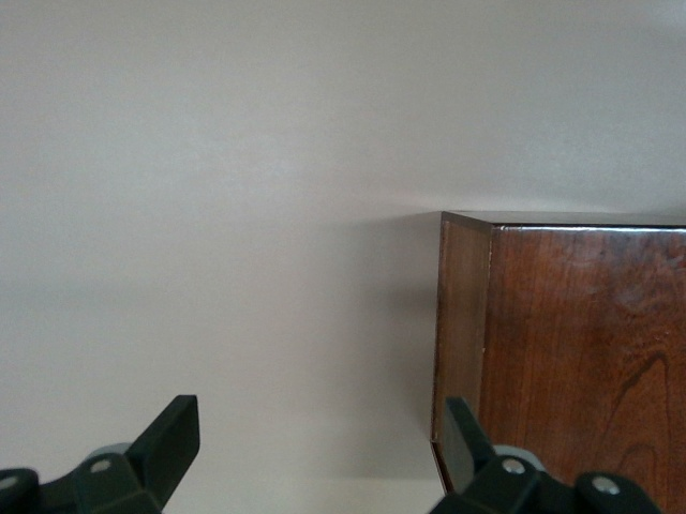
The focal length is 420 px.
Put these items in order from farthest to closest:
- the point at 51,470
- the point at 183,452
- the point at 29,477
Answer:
the point at 51,470 > the point at 183,452 > the point at 29,477

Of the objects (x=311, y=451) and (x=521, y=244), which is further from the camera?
(x=311, y=451)

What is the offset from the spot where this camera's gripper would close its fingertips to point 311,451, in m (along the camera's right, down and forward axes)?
(-0.043, 0.225, 0.462)

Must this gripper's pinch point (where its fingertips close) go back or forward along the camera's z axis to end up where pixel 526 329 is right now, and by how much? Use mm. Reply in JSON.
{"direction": "forward", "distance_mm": 206}

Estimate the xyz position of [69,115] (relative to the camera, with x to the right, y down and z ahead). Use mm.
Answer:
(-374, -198, 556)

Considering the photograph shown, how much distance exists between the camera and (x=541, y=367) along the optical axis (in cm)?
37.6

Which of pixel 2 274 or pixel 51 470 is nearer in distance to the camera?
pixel 2 274

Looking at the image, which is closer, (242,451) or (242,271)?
(242,271)

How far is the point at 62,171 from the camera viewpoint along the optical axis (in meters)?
0.57

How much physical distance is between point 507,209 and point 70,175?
23.69 inches

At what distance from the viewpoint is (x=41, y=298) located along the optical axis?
1.960ft

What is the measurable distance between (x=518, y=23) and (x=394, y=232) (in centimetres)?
30.9

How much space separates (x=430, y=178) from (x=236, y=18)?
1.071 ft

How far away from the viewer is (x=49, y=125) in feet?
1.83

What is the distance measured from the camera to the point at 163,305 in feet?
1.95

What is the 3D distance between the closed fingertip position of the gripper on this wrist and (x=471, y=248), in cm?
30.3

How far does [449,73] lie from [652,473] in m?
0.49

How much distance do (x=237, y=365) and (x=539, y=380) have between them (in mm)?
409

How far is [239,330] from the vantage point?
0.60 m

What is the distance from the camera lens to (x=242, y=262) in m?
0.58

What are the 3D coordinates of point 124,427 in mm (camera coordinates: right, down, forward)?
(-337, 253, 627)

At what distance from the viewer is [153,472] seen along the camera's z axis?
0.384 feet

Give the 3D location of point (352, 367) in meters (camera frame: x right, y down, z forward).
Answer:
(0.008, 0.154, 0.604)

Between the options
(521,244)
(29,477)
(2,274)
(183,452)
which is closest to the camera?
(29,477)

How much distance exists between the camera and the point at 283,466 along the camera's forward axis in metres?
0.63

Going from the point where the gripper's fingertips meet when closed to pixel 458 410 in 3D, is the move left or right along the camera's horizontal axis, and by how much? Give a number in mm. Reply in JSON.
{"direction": "right", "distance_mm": 47}

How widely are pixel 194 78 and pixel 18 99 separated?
241 mm
